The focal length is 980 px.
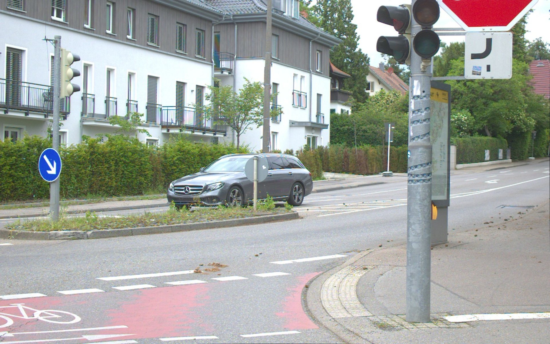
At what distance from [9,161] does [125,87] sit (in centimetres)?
1586

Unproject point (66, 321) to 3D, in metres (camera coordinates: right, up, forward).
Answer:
(-1.90, -1.40, 9.06)

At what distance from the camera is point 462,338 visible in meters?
8.35

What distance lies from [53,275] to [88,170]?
2065 centimetres

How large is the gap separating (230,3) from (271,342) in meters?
54.2

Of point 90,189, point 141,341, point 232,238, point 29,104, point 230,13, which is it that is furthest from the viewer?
point 230,13

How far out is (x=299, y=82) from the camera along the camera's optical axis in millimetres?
62993

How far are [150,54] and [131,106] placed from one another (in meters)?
3.05

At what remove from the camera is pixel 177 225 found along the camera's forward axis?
18.6 m

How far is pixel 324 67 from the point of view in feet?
221

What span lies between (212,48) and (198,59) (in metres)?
2.16

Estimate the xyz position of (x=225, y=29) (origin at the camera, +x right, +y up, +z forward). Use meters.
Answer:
(-2.93, 8.45, 60.25)

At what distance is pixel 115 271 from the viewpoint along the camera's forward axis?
493 inches

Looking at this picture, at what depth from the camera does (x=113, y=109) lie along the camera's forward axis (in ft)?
145

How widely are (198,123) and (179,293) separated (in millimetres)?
41186

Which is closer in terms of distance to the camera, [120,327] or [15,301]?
[120,327]

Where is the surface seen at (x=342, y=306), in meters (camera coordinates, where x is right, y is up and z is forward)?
(0.71, -1.41, 10.15)

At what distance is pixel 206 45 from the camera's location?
5288 cm

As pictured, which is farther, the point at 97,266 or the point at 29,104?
the point at 29,104

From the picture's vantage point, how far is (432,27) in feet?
28.2

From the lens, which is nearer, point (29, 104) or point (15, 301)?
point (15, 301)

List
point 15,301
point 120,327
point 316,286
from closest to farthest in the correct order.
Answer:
point 120,327 < point 15,301 < point 316,286

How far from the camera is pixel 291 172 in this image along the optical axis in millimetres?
26759
